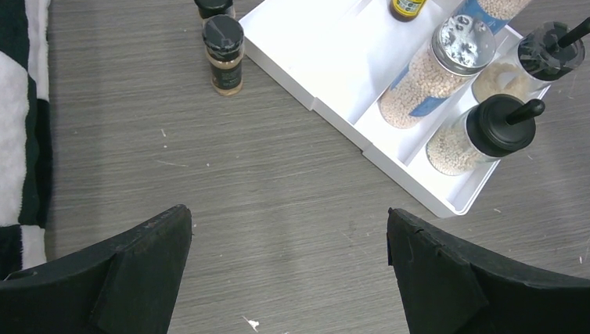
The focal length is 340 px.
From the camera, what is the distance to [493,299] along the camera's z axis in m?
0.070

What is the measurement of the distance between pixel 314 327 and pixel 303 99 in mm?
268

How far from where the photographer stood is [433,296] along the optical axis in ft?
0.327

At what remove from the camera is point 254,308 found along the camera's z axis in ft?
1.212

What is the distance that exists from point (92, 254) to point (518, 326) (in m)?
0.100

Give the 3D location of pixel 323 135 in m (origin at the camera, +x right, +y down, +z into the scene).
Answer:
(0.036, -0.040, 0.431)

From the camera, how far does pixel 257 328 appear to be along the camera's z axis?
0.365m

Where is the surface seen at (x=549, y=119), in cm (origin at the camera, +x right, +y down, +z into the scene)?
(36.3, -6.8, 48.0)

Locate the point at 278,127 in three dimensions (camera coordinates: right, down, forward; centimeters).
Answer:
(-2.0, -5.0, 42.7)

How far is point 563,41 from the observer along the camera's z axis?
1.189 ft

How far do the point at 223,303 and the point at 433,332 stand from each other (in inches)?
12.19

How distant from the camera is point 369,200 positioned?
0.417 meters

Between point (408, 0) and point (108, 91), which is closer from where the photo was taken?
point (108, 91)

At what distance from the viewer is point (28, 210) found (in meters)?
0.305

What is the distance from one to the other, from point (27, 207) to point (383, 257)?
37.0 centimetres

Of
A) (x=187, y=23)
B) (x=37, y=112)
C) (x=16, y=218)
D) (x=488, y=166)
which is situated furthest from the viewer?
(x=187, y=23)

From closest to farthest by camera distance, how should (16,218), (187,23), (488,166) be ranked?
1. (16,218)
2. (488,166)
3. (187,23)

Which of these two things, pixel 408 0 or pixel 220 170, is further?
pixel 408 0

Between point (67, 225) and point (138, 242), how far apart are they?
341mm

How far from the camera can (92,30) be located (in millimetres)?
429

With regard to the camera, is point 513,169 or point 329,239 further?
point 513,169

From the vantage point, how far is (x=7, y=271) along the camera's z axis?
10.40 inches

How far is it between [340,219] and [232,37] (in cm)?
23.5
